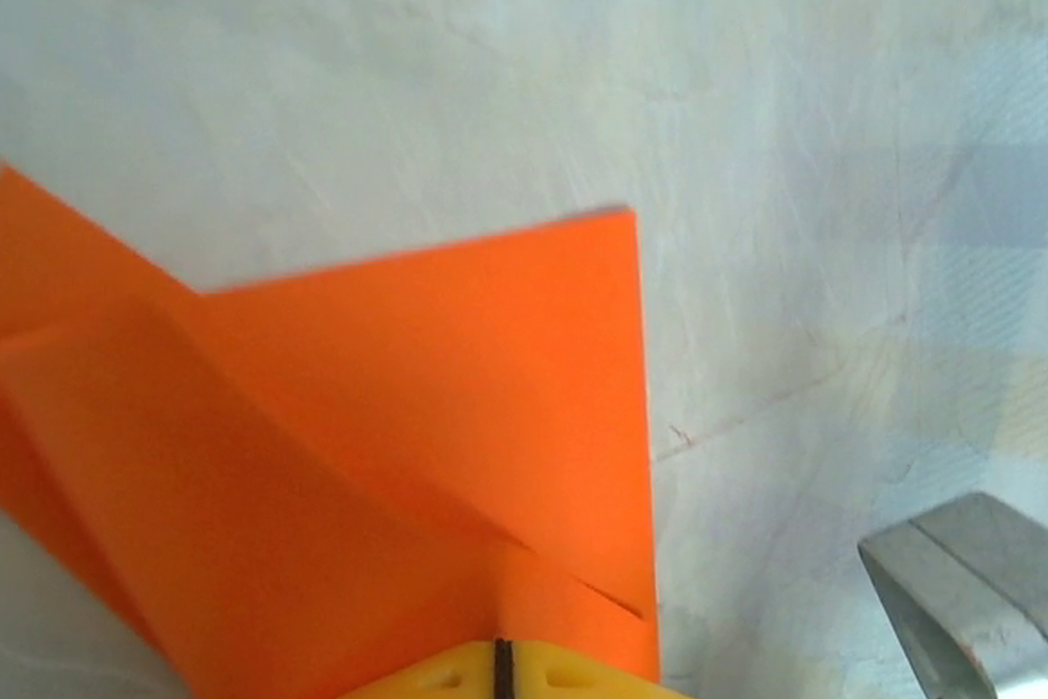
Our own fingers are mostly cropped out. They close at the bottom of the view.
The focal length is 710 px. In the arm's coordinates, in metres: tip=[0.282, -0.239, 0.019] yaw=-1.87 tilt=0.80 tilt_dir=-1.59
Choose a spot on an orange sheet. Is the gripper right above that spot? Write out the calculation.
Orange sheet: at (425, 413)
Where the gripper would land: (489, 670)
Gap right in the image ≈ -0.011 m
Gap up in the image ≈ 0.038 m
Image right, in the arm's axes = (cos(yaw), sin(yaw)) = (cos(-1.87), sin(-1.87)) = (-0.295, -0.956)
Image up, in the arm's axes = (-sin(yaw), cos(yaw)) = (0.956, -0.295)
Move = gap right × image right + gap up × image up = -0.011 × (-0.295, -0.956) + 0.038 × (0.956, -0.295) = (0.040, -0.001) m
New position = tip + move = (0.282, -0.239) + (0.040, -0.001) = (0.322, -0.240) m
Distance to move = √(0.040² + (-0.001)²) = 0.040 m
Lined up (within 0.02 m)? 0.040 ≥ 0.02, so no
